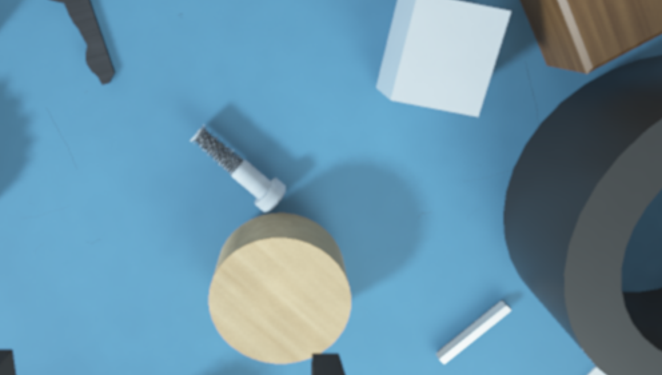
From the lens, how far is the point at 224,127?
0.192m

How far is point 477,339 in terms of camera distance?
8.94 inches

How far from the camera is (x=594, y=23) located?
0.162 metres

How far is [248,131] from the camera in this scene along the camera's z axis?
0.633 ft

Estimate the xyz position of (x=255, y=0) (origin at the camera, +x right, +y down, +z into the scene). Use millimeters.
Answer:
(-26, -63, 179)

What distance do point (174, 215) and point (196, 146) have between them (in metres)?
0.029

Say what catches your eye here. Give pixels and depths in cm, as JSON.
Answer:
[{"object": "bolt", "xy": [242, 171], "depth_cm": 18.7}, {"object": "cylinder", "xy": [280, 288], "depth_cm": 18.6}, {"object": "block", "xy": [441, 52], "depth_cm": 16.1}]

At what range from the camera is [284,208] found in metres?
0.203

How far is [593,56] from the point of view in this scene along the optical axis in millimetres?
165

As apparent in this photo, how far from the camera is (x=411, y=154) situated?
20.0 centimetres

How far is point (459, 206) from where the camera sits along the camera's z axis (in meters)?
0.208

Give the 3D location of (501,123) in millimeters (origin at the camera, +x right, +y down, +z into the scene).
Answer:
(60, -23, 199)
